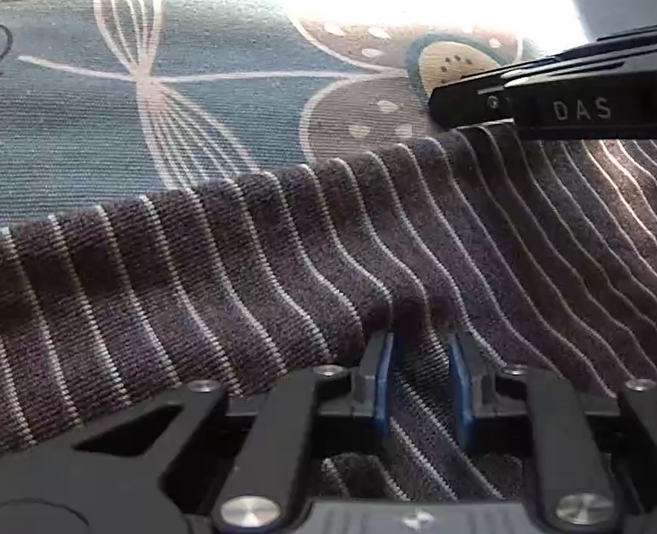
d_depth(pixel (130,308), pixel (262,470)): 7 cm.
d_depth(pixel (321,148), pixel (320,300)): 4 cm.
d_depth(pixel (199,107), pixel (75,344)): 6 cm.
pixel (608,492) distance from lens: 6 cm.
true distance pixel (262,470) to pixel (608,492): 4 cm.
